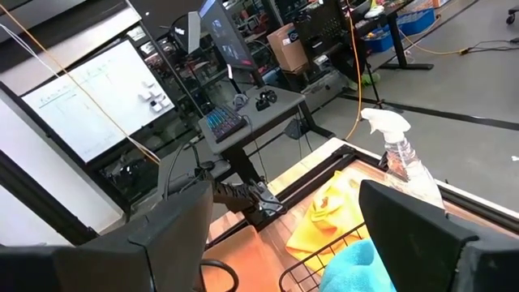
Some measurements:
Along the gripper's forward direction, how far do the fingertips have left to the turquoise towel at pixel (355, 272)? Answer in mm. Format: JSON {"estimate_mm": 224}
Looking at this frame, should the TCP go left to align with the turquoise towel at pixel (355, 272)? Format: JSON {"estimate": false}
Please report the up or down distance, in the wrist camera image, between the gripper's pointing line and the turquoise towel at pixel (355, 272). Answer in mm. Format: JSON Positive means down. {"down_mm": 280}
